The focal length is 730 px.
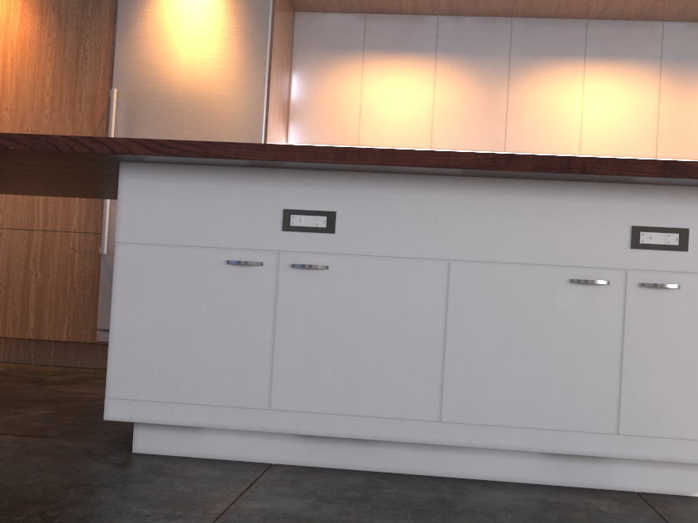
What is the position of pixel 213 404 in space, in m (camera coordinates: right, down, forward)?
(-0.41, 0.44, 2.24)

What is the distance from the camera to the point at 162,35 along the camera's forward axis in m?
4.49

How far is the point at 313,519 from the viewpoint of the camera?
67.7 inches

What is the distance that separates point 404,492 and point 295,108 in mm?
3464

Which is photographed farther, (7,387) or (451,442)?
(7,387)

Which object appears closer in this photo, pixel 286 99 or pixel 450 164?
pixel 450 164

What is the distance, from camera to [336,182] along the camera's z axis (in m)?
2.23

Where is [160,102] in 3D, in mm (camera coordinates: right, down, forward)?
(-1125, -949, 4467)

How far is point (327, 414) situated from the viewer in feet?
7.21

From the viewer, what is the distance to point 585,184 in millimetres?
2140

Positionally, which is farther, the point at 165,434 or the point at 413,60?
the point at 413,60

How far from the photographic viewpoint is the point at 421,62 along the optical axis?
491 centimetres

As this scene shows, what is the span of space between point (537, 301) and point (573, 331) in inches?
5.3

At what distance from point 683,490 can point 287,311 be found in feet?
4.25

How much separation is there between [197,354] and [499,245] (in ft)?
3.19

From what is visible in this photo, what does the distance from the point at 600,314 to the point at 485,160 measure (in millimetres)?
566

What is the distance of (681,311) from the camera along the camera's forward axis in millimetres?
2088

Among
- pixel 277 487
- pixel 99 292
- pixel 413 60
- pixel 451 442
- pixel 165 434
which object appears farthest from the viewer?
pixel 413 60

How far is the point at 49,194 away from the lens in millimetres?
3348

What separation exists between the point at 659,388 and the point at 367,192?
103 centimetres

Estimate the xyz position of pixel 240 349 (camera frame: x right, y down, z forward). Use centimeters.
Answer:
(-33, 27, 224)

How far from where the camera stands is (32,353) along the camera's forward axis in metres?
4.61

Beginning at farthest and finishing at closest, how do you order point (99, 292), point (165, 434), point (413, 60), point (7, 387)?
1. point (413, 60)
2. point (99, 292)
3. point (7, 387)
4. point (165, 434)
